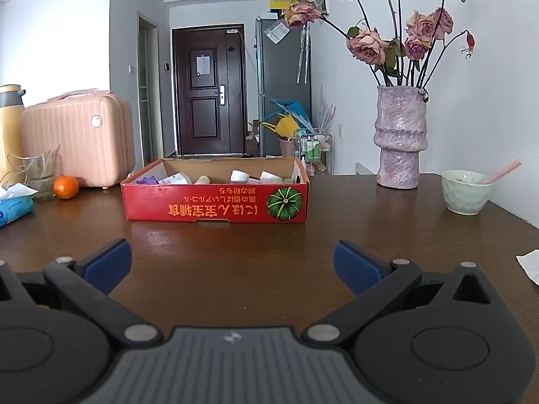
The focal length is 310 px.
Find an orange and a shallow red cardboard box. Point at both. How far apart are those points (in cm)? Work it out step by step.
Orange: at (66, 186), depth: about 65.9 cm
Shallow red cardboard box: at (216, 203), depth: about 52.2 cm
Gap in the image plane: about 36.7 cm
Depth gap = 65.9 - 52.2 = 13.7 cm
Straight-line distance = sqrt(gap in the image plane^2 + depth gap^2) = sqrt(36.7^2 + 13.7^2) = 39.2 cm
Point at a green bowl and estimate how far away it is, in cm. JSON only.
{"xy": [466, 191], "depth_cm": 45.6}
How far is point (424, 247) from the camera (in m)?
0.388
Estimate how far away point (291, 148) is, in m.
2.746
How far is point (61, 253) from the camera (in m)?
0.413
